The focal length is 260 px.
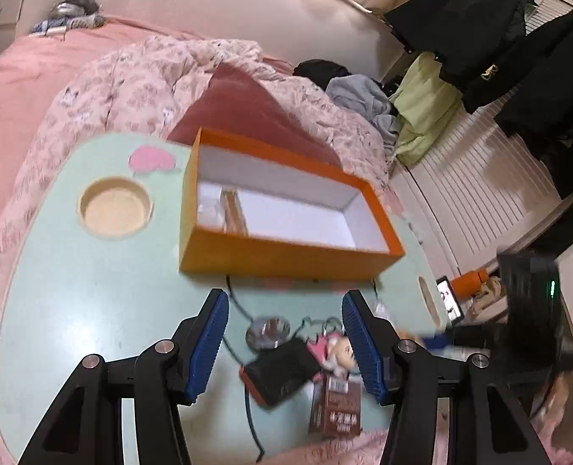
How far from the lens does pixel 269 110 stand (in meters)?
0.400

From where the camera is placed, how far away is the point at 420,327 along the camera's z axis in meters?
0.332

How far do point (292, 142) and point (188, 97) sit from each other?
430mm

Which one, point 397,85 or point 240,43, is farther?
point 397,85

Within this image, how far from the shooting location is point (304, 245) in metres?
0.217

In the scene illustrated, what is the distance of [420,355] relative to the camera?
0.068 meters

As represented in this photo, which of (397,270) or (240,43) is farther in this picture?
(240,43)

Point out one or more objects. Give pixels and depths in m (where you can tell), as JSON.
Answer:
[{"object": "pink floral quilt", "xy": [136, 72], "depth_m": 0.480}, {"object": "brown packet", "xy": [336, 408], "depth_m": 0.180}, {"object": "lit screen", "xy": [448, 297]}, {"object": "mint-green table", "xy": [93, 305], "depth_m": 0.157}, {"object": "dark red cloth", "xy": [243, 102], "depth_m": 0.382}, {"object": "orange box", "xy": [285, 253], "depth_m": 0.222}]

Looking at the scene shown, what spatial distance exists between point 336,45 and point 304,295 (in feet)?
4.422

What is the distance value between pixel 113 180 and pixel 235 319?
0.192 m

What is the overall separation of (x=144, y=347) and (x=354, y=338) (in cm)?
15.5

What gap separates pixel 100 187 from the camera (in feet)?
0.723

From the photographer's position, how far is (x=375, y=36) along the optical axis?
3.429 feet

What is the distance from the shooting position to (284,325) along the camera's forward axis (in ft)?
0.695

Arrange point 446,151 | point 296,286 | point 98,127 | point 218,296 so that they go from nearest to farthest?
point 218,296, point 296,286, point 98,127, point 446,151

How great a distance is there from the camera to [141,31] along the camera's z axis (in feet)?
2.619

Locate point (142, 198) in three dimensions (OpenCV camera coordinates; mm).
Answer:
(-150, -35, 242)

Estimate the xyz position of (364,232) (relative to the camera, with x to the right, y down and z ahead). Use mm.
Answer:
(110, 0, 358)
